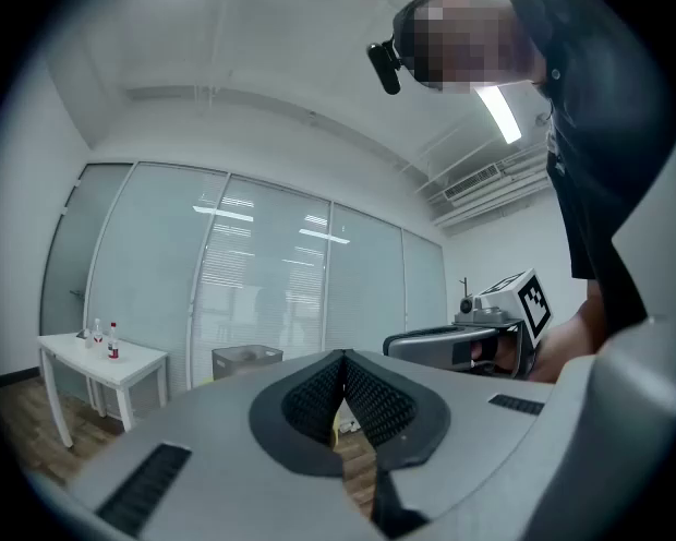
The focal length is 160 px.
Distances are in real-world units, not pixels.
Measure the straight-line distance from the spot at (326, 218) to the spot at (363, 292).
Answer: Around 0.89 metres
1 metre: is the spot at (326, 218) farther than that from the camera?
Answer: Yes
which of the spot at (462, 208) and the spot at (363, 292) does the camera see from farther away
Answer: The spot at (462, 208)
